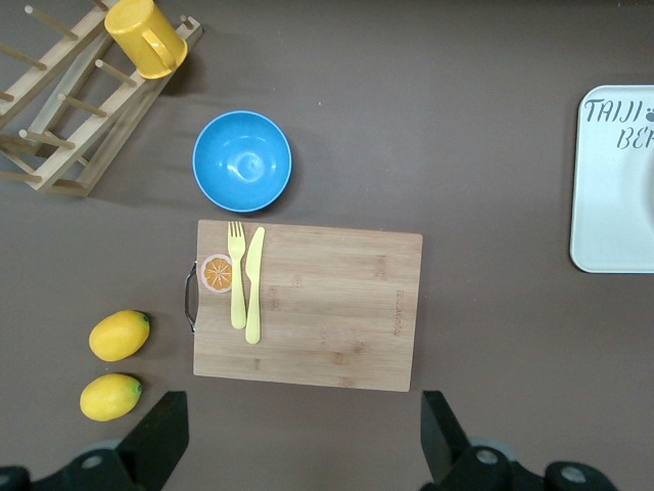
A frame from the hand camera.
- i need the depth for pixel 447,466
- Approximately 113 millimetres.
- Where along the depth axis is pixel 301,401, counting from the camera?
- The camera is 608 millimetres from pixel 301,401.
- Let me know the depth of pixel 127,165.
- I'd estimate 586 millimetres.
